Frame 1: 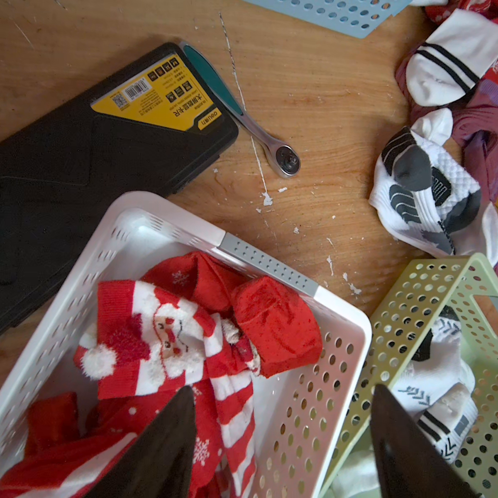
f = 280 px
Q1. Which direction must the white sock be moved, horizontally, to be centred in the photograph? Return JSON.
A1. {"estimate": "left"}

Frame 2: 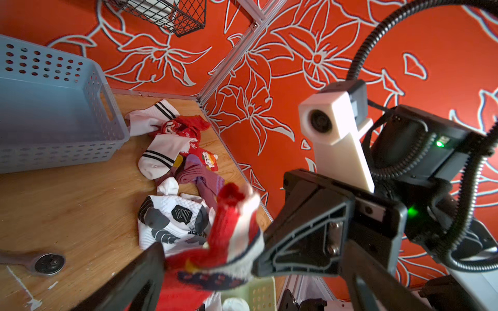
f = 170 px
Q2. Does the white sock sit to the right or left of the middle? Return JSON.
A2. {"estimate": "left"}

